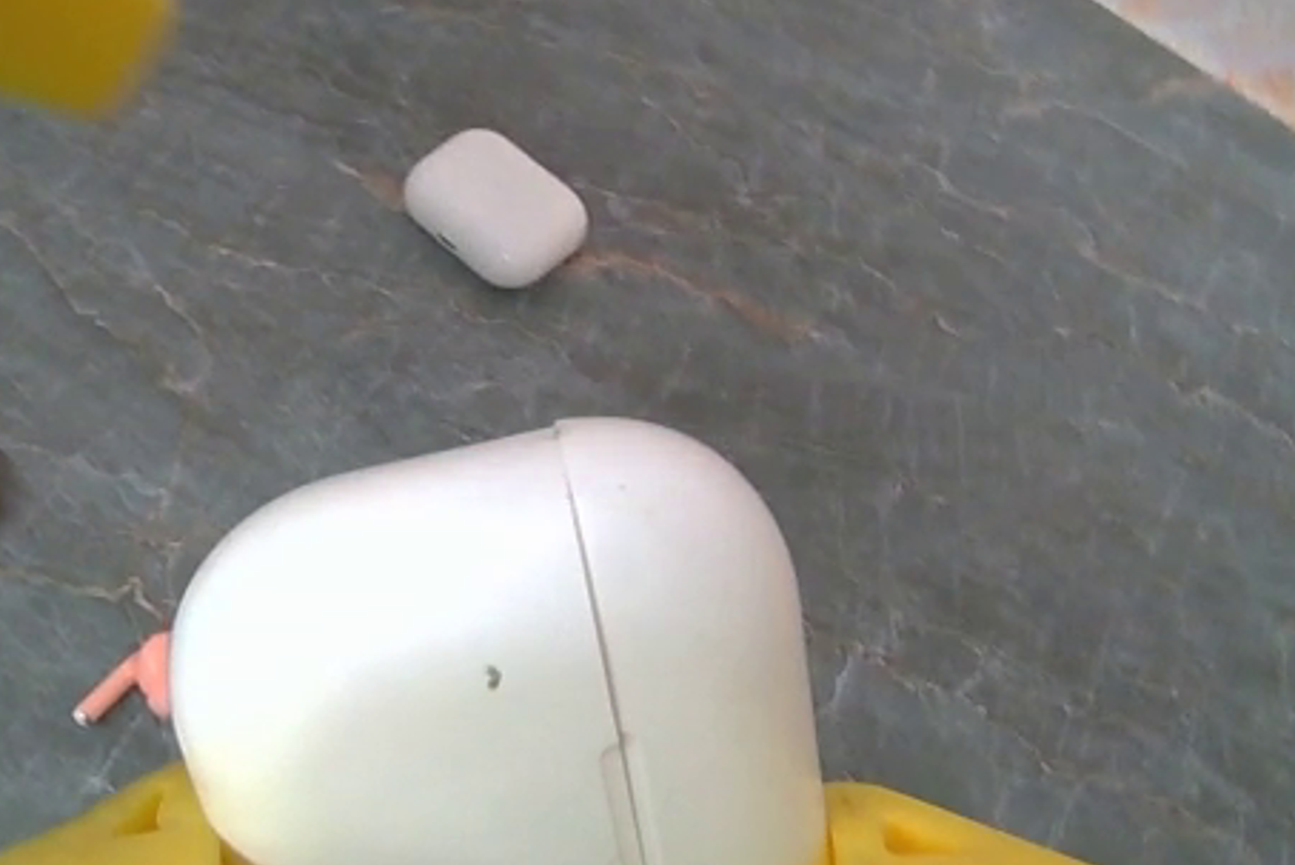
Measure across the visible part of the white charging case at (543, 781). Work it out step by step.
Real size ≈ 4.0 cm
Edge pixels: (213, 823), (813, 747)
Size in the image = √((813 − 213)² + (823 − 747)²) = 605 px
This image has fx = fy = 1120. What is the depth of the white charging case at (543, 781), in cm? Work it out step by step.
Distance from the camera = focal length × real size ÷ size in the image = 1120 × 4.0 ÷ 605 = 7.4 cm
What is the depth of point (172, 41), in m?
0.419
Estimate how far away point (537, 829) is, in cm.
7.0
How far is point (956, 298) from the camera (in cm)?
39.7
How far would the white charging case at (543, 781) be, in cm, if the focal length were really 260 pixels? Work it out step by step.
Distance from the camera = focal length × real size ÷ size in the image = 260 × 4.0 ÷ 605 = 1.7 cm
